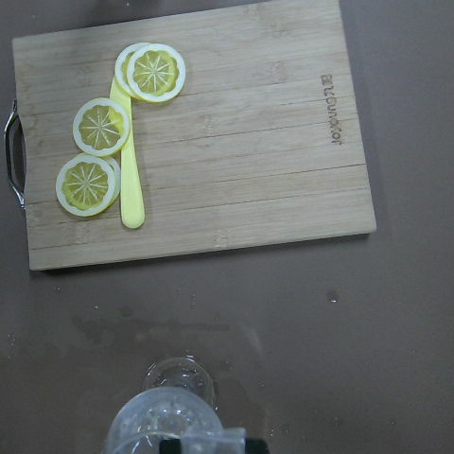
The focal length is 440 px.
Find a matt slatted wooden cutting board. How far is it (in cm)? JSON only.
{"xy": [250, 169], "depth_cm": 41.7}
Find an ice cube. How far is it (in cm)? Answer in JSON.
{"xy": [200, 439], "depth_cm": 16.3}
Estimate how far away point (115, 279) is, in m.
0.43
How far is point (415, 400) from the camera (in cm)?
40.0
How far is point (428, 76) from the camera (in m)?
0.43
